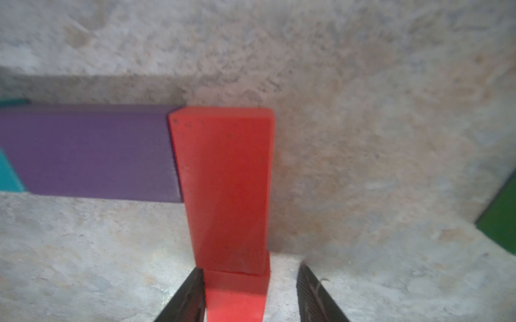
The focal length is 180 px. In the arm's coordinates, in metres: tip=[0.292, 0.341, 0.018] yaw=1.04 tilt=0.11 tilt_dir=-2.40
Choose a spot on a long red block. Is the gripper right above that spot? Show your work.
Long red block: at (235, 291)
Where the gripper would land: (252, 272)
Gap right in the image: about -0.007 m
Gap up in the image: about 0.002 m
Image right, in the arm's axes = (cos(yaw), sin(yaw)) = (cos(1.04), sin(1.04)) = (0.506, 0.862)
Image up, in the arm's axes = (-sin(yaw), cos(yaw)) = (-0.862, 0.506)
Move = gap right * image right + gap up * image up = -0.007 * (0.506, 0.862) + 0.002 * (-0.862, 0.506) = (-0.005, -0.005) m
New position = tip + move = (0.292, 0.341) + (-0.005, -0.005) = (0.287, 0.336) m
Length of the move = sqrt((-0.005)^2 + (-0.005)^2) = 0.007 m
Lined up (within 0.02 m)? 0.007 < 0.02, so yes
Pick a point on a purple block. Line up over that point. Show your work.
Purple block: at (92, 151)
Where the gripper would land: (252, 272)
Gap right in the image: about -0.051 m
Gap up in the image: about 0.067 m
Image right, in the arm's axes = (cos(yaw), sin(yaw)) = (cos(1.04), sin(1.04)) = (0.506, 0.862)
Image up, in the arm's axes = (-sin(yaw), cos(yaw)) = (-0.862, 0.506)
Move = gap right * image right + gap up * image up = -0.051 * (0.506, 0.862) + 0.067 * (-0.862, 0.506) = (-0.084, -0.010) m
New position = tip + move = (0.292, 0.341) + (-0.084, -0.010) = (0.208, 0.331) m
Length of the move = sqrt((-0.084)^2 + (-0.010)^2) = 0.085 m
Lined up to begin with (within 0.02 m)? 0.085 >= 0.02, so no
